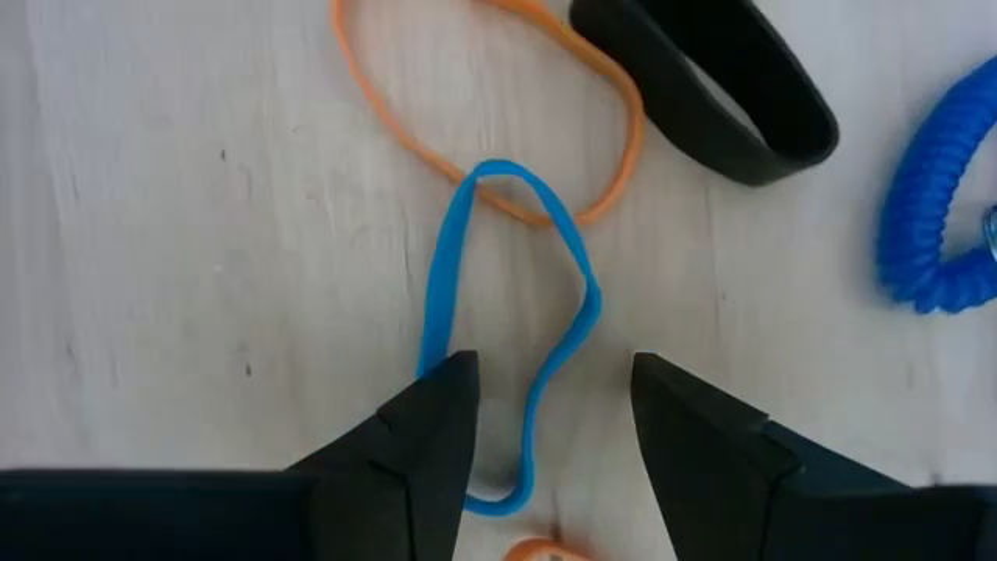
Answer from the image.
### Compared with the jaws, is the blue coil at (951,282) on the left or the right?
Easy: right.

